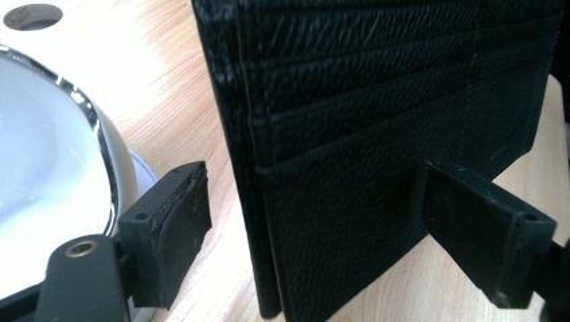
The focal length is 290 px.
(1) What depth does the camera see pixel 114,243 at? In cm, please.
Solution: 6.4 cm.
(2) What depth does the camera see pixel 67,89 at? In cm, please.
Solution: 12.1 cm.
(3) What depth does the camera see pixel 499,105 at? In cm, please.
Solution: 14.3 cm.
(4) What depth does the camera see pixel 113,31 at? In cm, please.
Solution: 28.9 cm.
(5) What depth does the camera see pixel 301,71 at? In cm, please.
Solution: 6.3 cm.
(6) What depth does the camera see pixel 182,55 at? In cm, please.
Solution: 27.9 cm.
